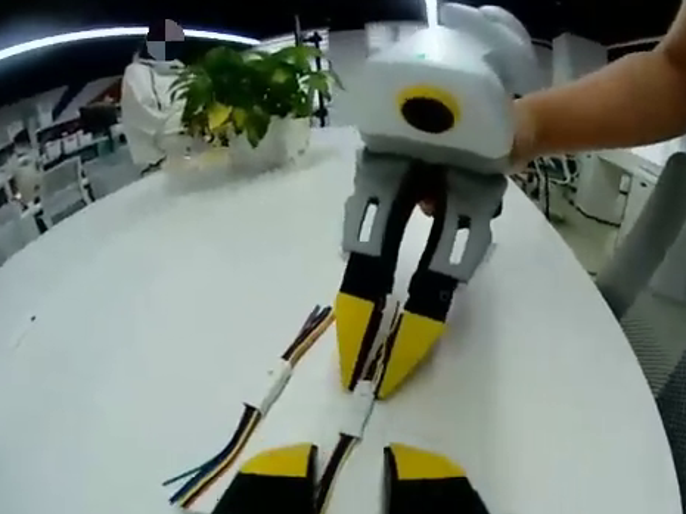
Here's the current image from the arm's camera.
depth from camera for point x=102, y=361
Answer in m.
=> From the viewpoint of this photo, point x=102, y=361 is 0.180 m away.
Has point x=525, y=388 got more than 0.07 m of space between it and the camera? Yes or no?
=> Yes
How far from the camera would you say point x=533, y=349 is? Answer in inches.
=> From where the picture was taken, point x=533, y=349 is about 6.8 in away.
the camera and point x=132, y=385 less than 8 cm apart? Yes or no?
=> No
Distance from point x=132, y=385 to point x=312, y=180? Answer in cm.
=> The distance separating point x=312, y=180 and point x=132, y=385 is roughly 47.2 cm.
